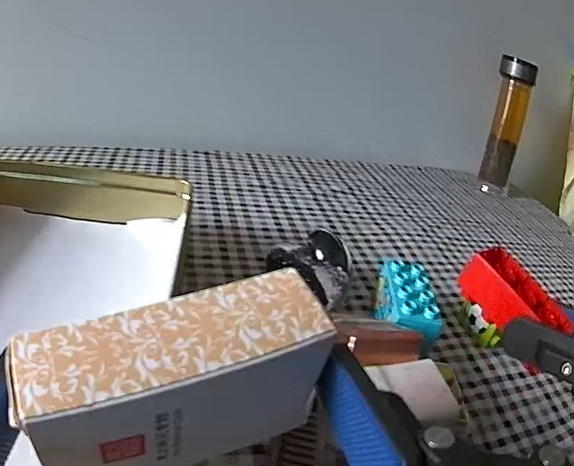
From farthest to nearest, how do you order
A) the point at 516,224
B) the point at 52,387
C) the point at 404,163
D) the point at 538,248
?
1. the point at 404,163
2. the point at 516,224
3. the point at 538,248
4. the point at 52,387

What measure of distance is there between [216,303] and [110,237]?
0.779 ft

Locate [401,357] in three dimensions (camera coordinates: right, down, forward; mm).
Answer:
(58, 59, 202)

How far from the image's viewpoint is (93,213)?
324 millimetres

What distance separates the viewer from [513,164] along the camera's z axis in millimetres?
622

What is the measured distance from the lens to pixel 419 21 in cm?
54.5

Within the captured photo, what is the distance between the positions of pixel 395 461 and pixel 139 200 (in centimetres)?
28.8

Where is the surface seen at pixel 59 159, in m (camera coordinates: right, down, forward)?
(-0.257, -0.086, 0.441)

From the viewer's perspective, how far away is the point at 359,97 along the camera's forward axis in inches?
22.66

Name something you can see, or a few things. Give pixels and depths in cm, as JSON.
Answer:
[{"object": "red brick", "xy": [508, 294], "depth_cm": 18.2}, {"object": "black roll", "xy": [313, 265], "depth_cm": 29.0}, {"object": "teal brick", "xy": [409, 297], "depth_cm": 26.1}, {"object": "cardboard box", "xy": [168, 354], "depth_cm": 8.6}]

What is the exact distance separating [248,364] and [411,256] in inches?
12.92

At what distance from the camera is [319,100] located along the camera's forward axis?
22.07 inches

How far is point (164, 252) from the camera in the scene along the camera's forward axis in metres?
0.301

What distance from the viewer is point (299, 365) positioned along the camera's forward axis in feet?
0.329

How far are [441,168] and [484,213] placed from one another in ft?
0.496

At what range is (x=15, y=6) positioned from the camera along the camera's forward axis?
38.4 centimetres

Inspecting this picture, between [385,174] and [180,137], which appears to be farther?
[385,174]

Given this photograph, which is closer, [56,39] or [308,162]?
[56,39]
